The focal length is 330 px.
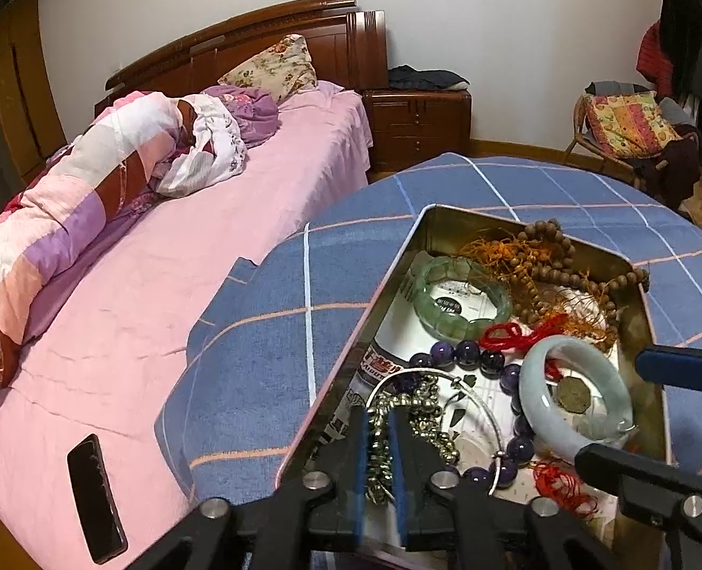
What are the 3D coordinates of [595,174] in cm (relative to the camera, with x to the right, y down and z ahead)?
(31.9, -16.3, 33.5)

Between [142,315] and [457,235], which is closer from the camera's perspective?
[457,235]

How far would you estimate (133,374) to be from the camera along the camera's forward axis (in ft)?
1.220

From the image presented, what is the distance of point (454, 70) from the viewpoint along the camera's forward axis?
160.0cm

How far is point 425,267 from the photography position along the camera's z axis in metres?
0.207

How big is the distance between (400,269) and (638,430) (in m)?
0.156

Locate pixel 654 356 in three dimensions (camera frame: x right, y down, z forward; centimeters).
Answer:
(12.8, 2.5, 9.3)

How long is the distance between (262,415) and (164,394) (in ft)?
0.885

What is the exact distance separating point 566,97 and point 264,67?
5.868 ft

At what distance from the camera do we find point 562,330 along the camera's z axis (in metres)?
0.166

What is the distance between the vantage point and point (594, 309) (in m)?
0.180

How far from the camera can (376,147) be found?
163.2 centimetres

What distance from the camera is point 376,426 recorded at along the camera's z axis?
128 millimetres

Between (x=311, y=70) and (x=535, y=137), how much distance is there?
1458 millimetres

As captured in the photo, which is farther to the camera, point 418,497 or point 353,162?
point 353,162

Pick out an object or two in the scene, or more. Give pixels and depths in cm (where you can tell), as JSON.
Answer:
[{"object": "nightstand", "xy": [417, 123], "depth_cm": 151.8}, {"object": "pink bed", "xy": [157, 294], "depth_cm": 48.8}, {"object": "green bangle", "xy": [462, 297]}, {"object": "red cord", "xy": [510, 334]}, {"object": "chair", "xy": [579, 115], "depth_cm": 109.2}, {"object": "phone", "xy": [96, 497]}]

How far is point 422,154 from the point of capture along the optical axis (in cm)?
162.9

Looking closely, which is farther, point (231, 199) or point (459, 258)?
point (231, 199)
